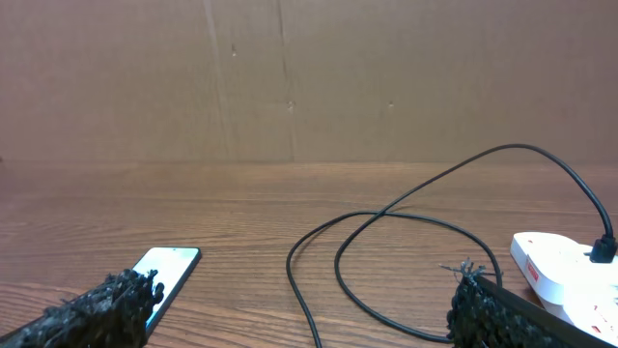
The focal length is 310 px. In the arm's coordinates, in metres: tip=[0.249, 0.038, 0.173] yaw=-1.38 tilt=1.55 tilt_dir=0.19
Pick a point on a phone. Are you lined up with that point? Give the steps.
Phone: at (175, 261)
Where the gripper would land if lowered straight down: below the image
Gap right in the image ≈ -0.179 m
Gap up in the image ≈ 0.231 m
Image right, in the arm's axes = (cos(yaw), sin(yaw)) = (cos(-1.38), sin(-1.38)) = (0.190, -0.982)
Image up, in the arm's axes = (-sin(yaw), cos(yaw)) = (0.982, 0.190)
Move = gap right × image right + gap up × image up = -0.179 × (0.190, -0.982) + 0.231 × (0.982, 0.190) = (0.193, 0.220) m
Target = tip + move = (0.249, 0.038) + (0.193, 0.220) = (0.442, 0.258) m
Distance to move = √(0.193² + 0.220²) = 0.293 m
Lined up (within 0.02 m)? 0.293 ≥ 0.02, so no
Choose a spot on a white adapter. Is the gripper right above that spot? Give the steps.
White adapter: at (574, 283)
Where the gripper would land if lowered straight down: below the image
Gap right in the image ≈ 0.209 m
Gap up in the image ≈ 0.121 m
Image right, in the arm's axes = (cos(yaw), sin(yaw)) = (cos(-1.38), sin(-1.38)) = (0.190, -0.982)
Image up, in the arm's axes = (-sin(yaw), cos(yaw)) = (0.982, 0.190)
Move = gap right × image right + gap up × image up = 0.209 × (0.190, -0.982) + 0.121 × (0.982, 0.190) = (0.159, -0.182) m
Target = tip + move = (0.249, 0.038) + (0.159, -0.182) = (0.408, -0.144) m
Distance to move = √(0.159² + (-0.182)²) = 0.242 m
Lined up (within 0.02 m)? 0.242 ≥ 0.02, so no
